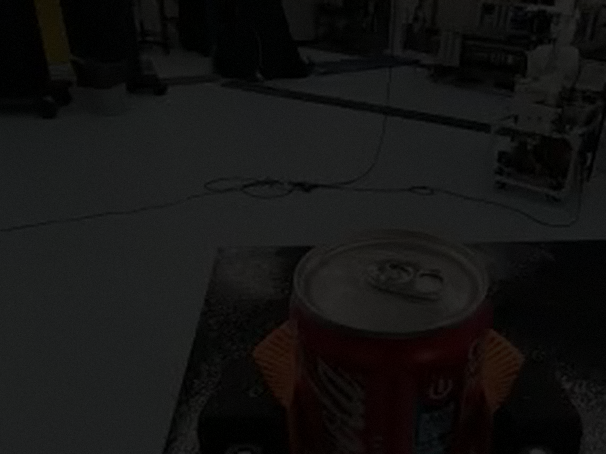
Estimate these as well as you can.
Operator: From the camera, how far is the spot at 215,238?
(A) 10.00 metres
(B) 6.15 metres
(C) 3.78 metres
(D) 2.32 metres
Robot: (D)
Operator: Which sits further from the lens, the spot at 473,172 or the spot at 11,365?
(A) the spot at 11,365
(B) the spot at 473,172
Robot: (B)
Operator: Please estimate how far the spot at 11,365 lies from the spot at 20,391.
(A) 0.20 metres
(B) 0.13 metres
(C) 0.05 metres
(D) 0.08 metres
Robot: (B)
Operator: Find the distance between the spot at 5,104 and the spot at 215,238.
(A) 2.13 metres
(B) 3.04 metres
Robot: (B)
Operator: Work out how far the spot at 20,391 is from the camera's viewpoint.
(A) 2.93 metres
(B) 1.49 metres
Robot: (B)
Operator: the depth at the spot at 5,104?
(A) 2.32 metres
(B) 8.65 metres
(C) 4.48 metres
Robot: (C)
